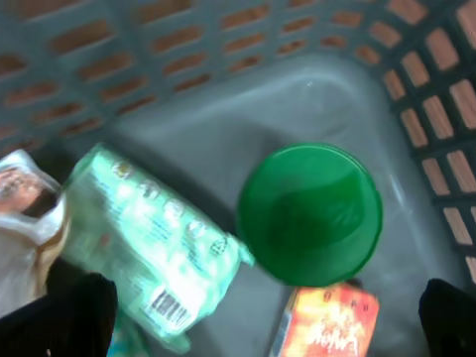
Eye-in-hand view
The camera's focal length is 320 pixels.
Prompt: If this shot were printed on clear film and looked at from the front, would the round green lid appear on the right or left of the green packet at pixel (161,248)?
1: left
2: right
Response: 2

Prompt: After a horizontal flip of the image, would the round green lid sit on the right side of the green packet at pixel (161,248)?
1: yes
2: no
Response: 2

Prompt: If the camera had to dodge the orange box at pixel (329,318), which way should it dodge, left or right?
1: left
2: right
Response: 1

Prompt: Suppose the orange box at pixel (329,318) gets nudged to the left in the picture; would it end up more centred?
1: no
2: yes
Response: 2

